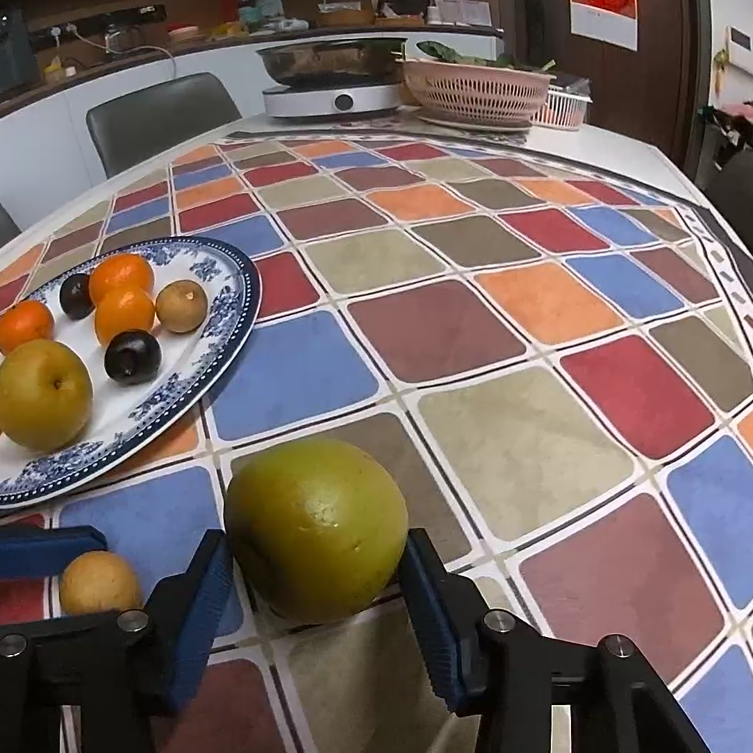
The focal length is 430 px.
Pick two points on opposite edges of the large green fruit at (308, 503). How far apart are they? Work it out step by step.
Real span ≈ 4.6 cm
Endpoints: (285, 443), (353, 615)
Span in pixels = √((353 - 285)² + (615 - 443)²) = 185 px
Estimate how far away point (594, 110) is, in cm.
128.4
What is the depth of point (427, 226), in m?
0.270
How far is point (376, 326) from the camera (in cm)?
20.3
